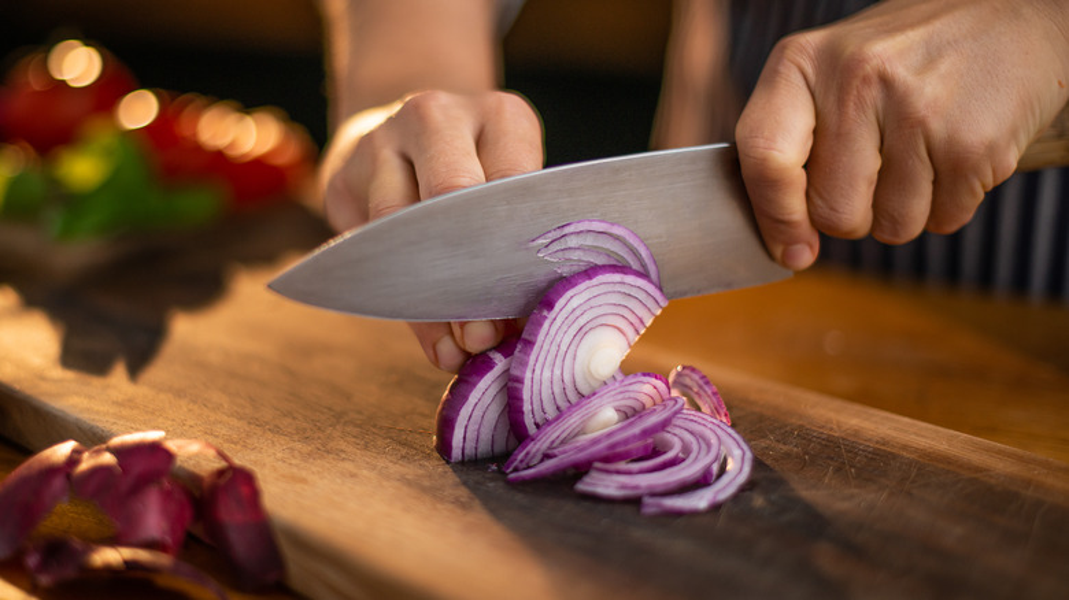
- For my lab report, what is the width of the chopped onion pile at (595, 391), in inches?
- 3.4 in wide.
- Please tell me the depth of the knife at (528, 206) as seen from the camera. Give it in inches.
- It's roughly 19.4 in from the lens.
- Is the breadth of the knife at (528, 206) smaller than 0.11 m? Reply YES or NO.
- YES
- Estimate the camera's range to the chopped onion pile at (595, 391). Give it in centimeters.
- 48.6 cm.
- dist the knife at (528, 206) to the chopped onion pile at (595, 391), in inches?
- The distance is about 2.9 in.
